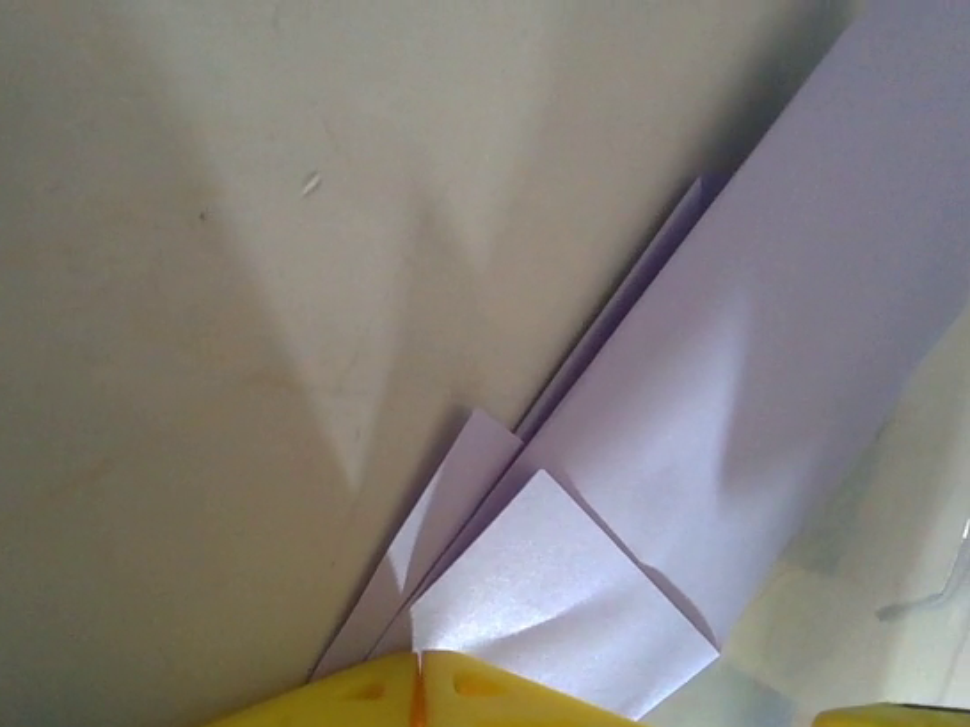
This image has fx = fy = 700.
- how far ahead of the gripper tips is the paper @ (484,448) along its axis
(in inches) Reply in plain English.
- The forward offset of the paper @ (484,448) from the gripper's fingertips along the gripper's axis is 0.4 in.
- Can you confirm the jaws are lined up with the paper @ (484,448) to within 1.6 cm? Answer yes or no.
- No.
